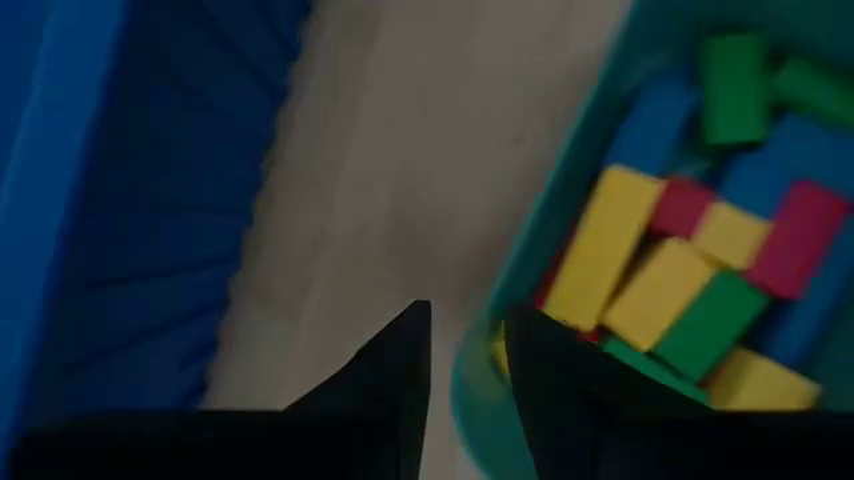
Query: Sweeping across the picture rightward, which of the blue block at (654, 127) or the red block at (810, 214) gets touched first?
Result: the blue block
Query: Which is safer from a crop that removes the top part of the photo, the red block at (810, 214) or the blue block at (654, 127)?
Result: the red block
Query: In a y-up frame laid over the photo, is the y component of the offset vector from the red block at (810, 214) toward the green bar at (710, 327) negative or positive?
Result: negative
Query: Does nudging the red block at (810, 214) on its left side, as the camera sees it, move it closer or farther, relative to the blue block at (654, 127)?
Result: farther
Query: Someone who gets it wrong says the green bar is on which side of the gripper in the camera view, left or right?
Result: left
